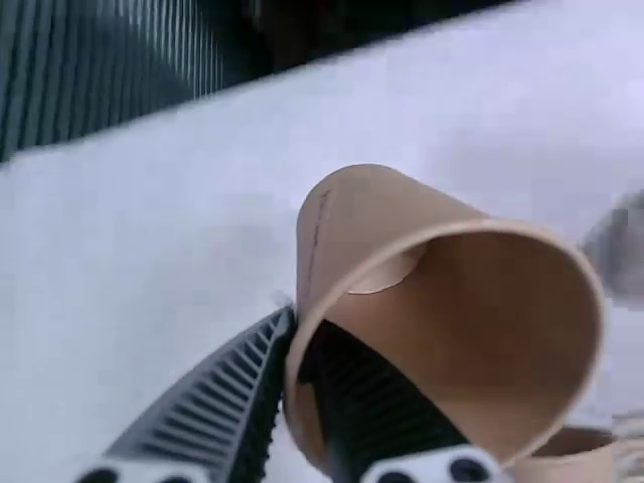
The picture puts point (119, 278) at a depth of 0.416 m.
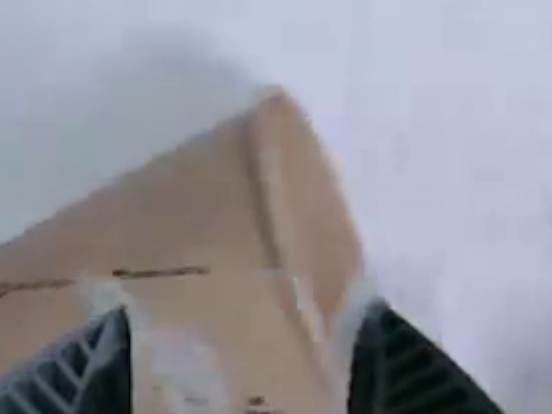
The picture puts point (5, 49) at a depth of 0.221 m.
